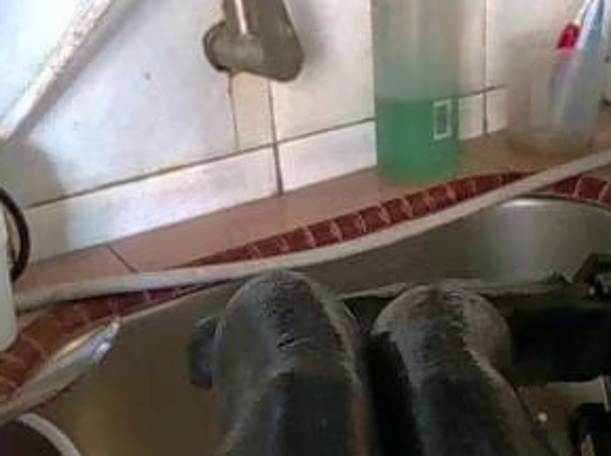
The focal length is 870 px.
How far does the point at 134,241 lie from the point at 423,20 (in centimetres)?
24.0

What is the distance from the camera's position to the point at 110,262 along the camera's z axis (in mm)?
530

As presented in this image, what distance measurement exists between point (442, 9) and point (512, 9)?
12.4 centimetres

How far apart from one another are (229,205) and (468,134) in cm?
21.4

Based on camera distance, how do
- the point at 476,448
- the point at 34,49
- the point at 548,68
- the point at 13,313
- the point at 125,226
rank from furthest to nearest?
1. the point at 548,68
2. the point at 125,226
3. the point at 34,49
4. the point at 13,313
5. the point at 476,448

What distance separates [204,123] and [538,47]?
0.819 feet

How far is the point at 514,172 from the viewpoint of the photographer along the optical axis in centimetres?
62.6

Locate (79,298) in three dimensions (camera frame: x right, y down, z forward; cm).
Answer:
(-12.9, 4.1, 48.5)

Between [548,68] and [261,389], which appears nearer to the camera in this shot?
[261,389]

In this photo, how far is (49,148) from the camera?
0.523 metres

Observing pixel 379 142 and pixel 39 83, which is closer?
pixel 39 83

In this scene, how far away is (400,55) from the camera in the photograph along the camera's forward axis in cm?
58.6

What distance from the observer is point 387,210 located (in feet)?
1.905

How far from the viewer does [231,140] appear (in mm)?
588

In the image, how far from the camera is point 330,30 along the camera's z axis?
606mm

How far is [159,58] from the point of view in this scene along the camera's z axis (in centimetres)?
54.3

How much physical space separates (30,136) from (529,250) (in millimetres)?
339

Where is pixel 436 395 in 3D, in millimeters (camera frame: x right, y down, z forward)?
(11, 15, 74)

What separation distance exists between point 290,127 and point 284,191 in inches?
1.78

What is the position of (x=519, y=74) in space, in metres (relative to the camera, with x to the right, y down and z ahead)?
(0.158, -0.113, 0.644)

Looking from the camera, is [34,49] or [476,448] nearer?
[476,448]

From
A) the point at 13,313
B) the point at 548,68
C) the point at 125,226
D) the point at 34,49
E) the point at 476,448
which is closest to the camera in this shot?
the point at 476,448

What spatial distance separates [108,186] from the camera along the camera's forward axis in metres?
0.550
